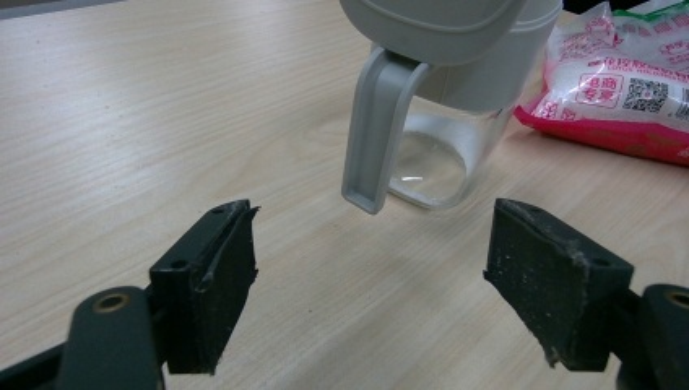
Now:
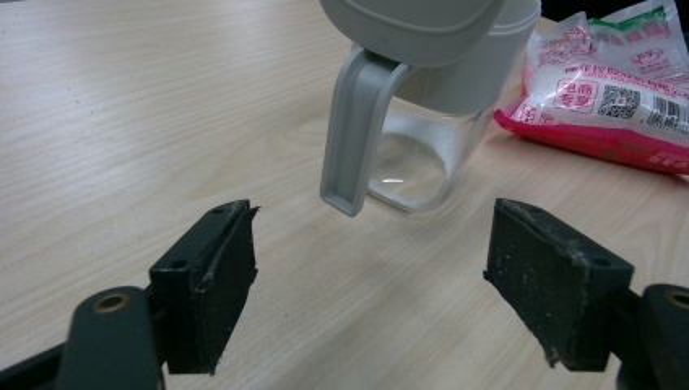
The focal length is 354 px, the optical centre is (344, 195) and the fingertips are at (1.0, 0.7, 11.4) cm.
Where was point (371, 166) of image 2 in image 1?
[392, 165]
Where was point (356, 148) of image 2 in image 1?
[378, 147]
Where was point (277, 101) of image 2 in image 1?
[296, 102]
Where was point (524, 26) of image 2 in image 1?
[546, 21]
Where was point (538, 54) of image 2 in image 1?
[559, 48]
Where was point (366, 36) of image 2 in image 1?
[386, 36]
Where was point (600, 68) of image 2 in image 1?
[625, 61]
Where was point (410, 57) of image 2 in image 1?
[430, 56]
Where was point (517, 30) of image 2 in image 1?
[539, 25]
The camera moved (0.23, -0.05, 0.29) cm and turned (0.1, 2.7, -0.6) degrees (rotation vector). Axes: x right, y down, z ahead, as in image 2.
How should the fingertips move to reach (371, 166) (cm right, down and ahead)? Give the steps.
Same point in image 1: (392, 165)
Lens distortion: small
Without the rotation = (392, 165) rotated by (-0.1, -2.7, 0.6) degrees = (375, 166)
Parallax in x = 375 - 371 = 4 px, too small to triangulate
Depth by eye ≈ 14.8 cm
Right of the camera = (x - centre x) · depth / focal length = (371 - 344) · 14.8 / 354 = 1.1 cm
Down from the camera = (y - centre y) · depth / focal length = (166 - 195) · 14.8 / 354 = -1.2 cm
Offset = (right, down, depth) - fingertips = (1.1, -1.2, 14.8) - (1.0, 0.7, 11.4) = (0.1, -1.9, 3.4) cm
If I closed now, would that point be between the fingertips? no
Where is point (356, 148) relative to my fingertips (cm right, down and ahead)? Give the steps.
Same point in image 1: (378, 147)
Lens distortion: small
Without the rotation = (378, 147) rotated by (-0.1, -2.7, 0.6) degrees = (362, 148)
Parallax in x = 362 - 356 = 6 px, too small to triangulate
Depth by eye ≈ 14.5 cm
Right of the camera = (x - centre x) · depth / focal length = (356 - 344) · 14.5 / 354 = 0.5 cm
Down from the camera = (y - centre y) · depth / focal length = (148 - 195) · 14.5 / 354 = -1.9 cm
Offset = (right, down, depth) - fingertips = (0.5, -1.9, 14.5) - (1.0, 0.7, 11.4) = (-0.5, -2.6, 3.1) cm
If I closed now, would that point be between the fingertips? no
